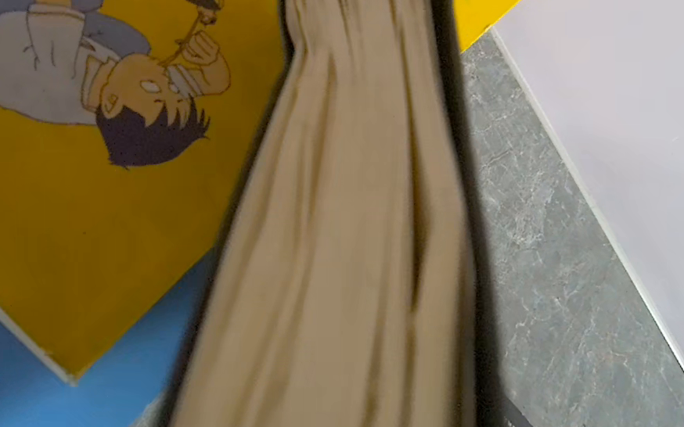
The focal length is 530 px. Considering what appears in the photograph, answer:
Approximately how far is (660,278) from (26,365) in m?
0.604

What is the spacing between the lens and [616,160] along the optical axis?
1.800 feet

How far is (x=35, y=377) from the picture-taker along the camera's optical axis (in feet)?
0.495

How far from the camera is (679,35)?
0.474m

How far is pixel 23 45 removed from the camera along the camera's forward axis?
16.9cm

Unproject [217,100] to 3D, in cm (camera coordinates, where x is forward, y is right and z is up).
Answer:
(19.7, -4.5, 3.9)

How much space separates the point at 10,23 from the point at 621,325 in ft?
1.817

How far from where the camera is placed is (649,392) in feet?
1.693

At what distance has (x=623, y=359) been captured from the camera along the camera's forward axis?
1.679ft

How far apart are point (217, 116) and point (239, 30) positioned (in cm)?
3.9

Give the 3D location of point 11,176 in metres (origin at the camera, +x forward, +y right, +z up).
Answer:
(0.158, -0.095, 0.010)

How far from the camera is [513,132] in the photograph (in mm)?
540

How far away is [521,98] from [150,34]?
46.7cm

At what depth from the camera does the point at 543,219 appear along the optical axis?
518mm

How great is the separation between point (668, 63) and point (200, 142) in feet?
1.591

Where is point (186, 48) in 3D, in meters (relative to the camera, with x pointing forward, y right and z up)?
(0.197, -0.057, 0.057)

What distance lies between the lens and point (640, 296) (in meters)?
0.566
